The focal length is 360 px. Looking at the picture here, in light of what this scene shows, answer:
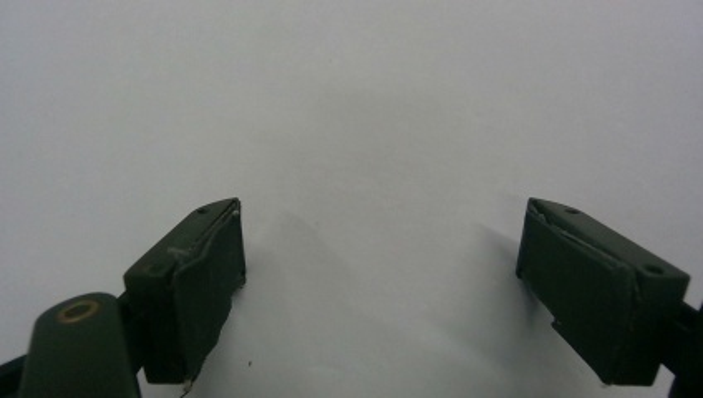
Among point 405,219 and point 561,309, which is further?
point 405,219

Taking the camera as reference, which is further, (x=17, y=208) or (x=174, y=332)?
(x=17, y=208)

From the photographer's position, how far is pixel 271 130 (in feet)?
0.419

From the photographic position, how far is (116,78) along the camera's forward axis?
0.141 m

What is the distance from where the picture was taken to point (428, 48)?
147mm

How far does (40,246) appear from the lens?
10.8 centimetres

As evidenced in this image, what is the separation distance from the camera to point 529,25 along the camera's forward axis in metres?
0.155

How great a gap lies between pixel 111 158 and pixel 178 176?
0.086 feet

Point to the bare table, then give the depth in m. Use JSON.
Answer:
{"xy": [349, 100], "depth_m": 0.133}

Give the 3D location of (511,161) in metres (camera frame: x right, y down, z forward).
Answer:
(0.054, -0.012, 0.120)

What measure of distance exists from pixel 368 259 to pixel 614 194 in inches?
3.22

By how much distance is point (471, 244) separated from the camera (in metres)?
0.107

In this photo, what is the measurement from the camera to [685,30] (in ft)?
0.504

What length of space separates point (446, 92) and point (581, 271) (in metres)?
0.087

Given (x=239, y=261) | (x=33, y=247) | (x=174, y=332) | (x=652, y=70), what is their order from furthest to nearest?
(x=652, y=70) > (x=33, y=247) > (x=239, y=261) > (x=174, y=332)

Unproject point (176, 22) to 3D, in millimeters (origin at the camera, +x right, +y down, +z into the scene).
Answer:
(-76, -77, 156)

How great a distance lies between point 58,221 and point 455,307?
0.402 feet

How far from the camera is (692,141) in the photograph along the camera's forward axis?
12.4cm
